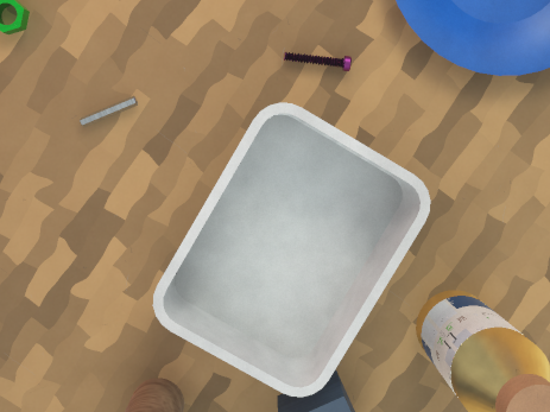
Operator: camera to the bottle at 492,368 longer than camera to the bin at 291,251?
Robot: No.
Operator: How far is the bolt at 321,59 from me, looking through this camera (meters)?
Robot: 0.404 m.
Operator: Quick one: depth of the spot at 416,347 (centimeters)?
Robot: 43.4 cm.
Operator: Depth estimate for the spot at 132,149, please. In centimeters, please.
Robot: 41.5 cm.
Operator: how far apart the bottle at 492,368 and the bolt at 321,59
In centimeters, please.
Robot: 20.3 cm.
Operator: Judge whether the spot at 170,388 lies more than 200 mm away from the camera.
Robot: Yes.
